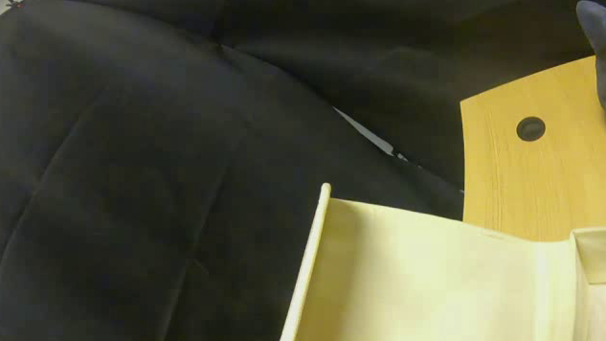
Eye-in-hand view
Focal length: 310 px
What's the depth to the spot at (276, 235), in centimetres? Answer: Approximately 66 cm.
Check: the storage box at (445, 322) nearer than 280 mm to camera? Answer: Yep.
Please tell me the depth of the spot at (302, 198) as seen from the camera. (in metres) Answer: Approximately 0.72 m.
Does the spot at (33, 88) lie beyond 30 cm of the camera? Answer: Yep.
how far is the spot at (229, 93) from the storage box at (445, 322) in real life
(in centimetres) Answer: Approximately 68 cm.
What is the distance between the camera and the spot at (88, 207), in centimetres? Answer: Approximately 48 cm.
